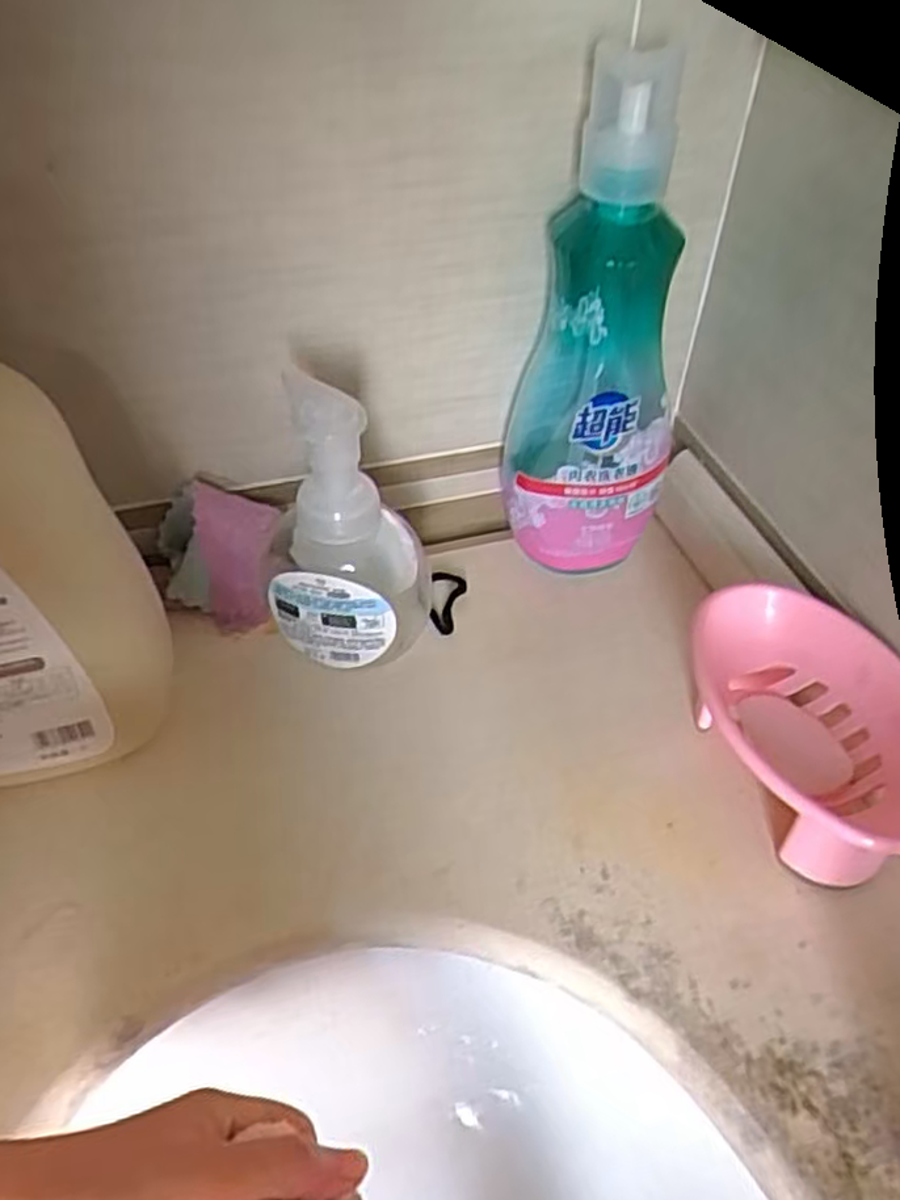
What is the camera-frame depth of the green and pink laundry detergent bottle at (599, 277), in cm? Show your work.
Opposite edges: (613, 41), (578, 575)
Physical size across the view ≈ 29.7 cm
Size in the image = √((613 - 578)² + (575 - 41)²) = 535 px
Focal length ≈ 900 px
Depth = focal length × physical size / size in the image = 900 × 29.7 / 535 = 50.0 cm
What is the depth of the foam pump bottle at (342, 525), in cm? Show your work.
Opposite edges: (335, 386), (335, 669)
Physical size across the view ≈ 15.1 cm
Size in the image = 669 - 386 = 283 px
Depth = focal length × physical size / size in the image = 900 × 15.1 / 283 = 48.0 cm
